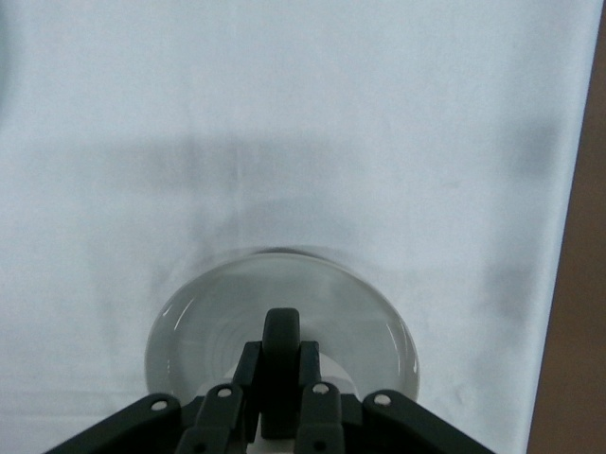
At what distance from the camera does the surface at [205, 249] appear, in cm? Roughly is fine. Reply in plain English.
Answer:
Measured from the camera, the surface at [205, 249] is 24 cm away.
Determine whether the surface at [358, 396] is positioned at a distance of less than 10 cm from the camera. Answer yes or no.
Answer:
No.
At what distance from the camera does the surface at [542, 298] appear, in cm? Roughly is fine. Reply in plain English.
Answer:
From the viewpoint of this photo, the surface at [542, 298] is 24 cm away.
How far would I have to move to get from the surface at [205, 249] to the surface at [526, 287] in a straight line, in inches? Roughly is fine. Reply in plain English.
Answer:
The distance separating the surface at [205, 249] and the surface at [526, 287] is roughly 8 in.
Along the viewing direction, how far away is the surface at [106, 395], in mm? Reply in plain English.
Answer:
The depth of the surface at [106, 395] is 279 mm.
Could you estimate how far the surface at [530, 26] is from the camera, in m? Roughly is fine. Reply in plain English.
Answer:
The camera sees the surface at [530, 26] at a depth of 0.20 m.
